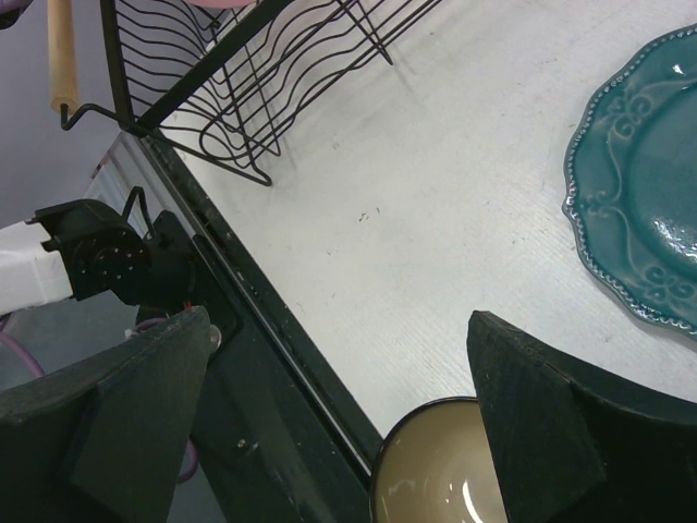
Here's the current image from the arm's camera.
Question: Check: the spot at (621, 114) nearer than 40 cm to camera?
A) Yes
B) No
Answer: A

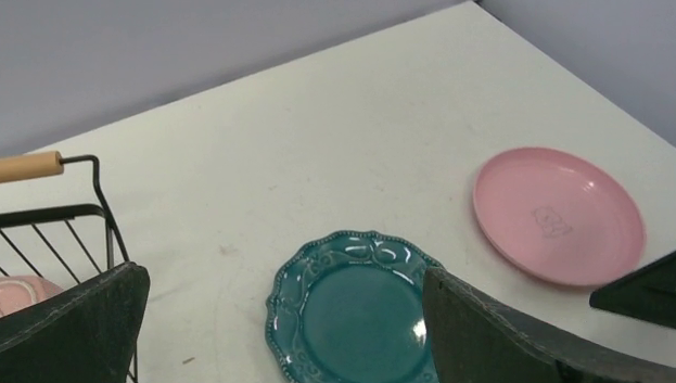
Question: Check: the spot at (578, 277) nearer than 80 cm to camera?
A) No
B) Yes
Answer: B

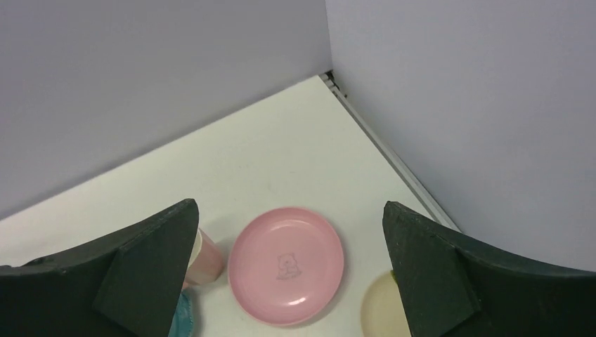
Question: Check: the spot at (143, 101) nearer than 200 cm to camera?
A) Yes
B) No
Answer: A

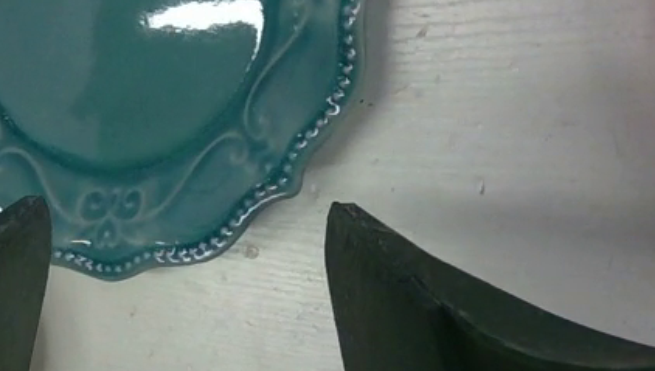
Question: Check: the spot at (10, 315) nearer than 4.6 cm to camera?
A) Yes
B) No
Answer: B

